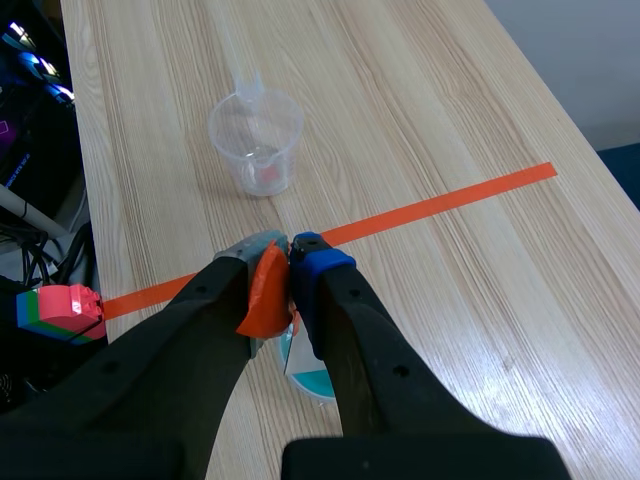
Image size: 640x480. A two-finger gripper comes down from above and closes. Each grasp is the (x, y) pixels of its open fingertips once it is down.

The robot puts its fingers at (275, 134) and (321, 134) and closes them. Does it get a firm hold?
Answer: Yes

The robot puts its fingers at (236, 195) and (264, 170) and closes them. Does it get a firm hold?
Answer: No

